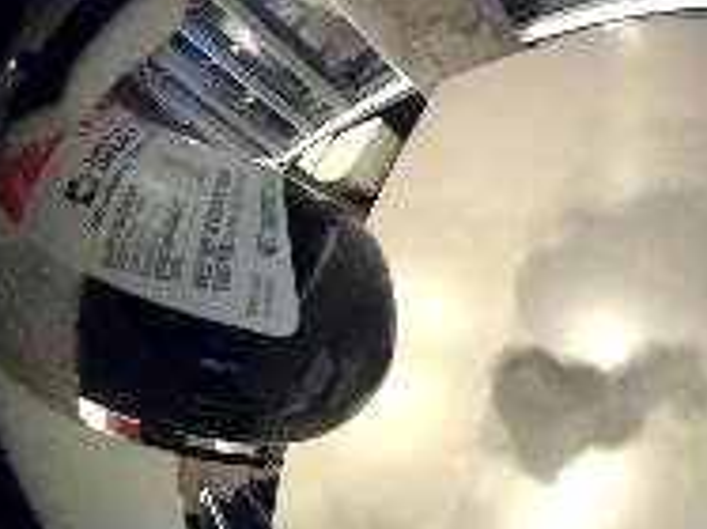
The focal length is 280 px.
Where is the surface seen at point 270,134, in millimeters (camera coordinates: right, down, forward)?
(-1407, -1943, 4394)

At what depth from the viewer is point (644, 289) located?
0.117 meters

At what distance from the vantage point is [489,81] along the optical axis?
367 mm

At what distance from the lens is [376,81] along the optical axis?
2.666 metres

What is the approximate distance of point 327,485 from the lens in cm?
29.1

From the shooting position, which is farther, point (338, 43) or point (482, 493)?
point (338, 43)

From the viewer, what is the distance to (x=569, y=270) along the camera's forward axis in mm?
169

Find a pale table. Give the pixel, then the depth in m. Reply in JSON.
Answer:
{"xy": [652, 179], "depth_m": 0.129}

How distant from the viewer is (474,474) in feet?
0.556

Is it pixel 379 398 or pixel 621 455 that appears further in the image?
pixel 379 398

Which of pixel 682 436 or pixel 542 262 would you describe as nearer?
pixel 682 436

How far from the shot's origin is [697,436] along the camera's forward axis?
2.37 inches

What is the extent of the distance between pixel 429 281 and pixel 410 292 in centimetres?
2.7

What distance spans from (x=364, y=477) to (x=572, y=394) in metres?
0.218

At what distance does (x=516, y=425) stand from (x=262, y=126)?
4.961 meters

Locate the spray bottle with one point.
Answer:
(198, 255)

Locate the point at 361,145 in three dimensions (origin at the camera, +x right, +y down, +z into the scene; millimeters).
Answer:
(12, -740, 1771)

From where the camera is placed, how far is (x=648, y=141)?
0.451 ft

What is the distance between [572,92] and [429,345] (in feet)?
1.078
